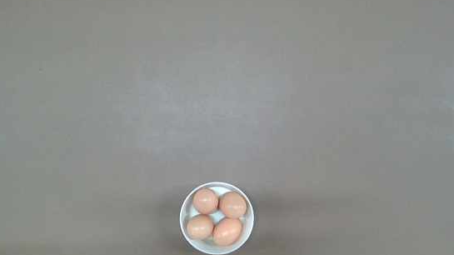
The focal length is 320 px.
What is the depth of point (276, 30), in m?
0.54
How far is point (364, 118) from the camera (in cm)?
55.9
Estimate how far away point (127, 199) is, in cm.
56.4
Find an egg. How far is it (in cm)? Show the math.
Pixel: (227, 232)
Edge pixels: (213, 232), (241, 232)
Apparent size = 241 - 213 = 28 px
Physical size: about 4.5 cm
Depth = focal length * physical size / apparent size = 320 * 4.5 / 28 = 51.4 cm
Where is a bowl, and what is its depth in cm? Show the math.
Pixel: (188, 211)
Edge pixels: (180, 218), (253, 218)
Apparent size = 253 - 180 = 73 px
Physical size: about 12.1 cm
Depth = focal length * physical size / apparent size = 320 * 12.1 / 73 = 53.0 cm
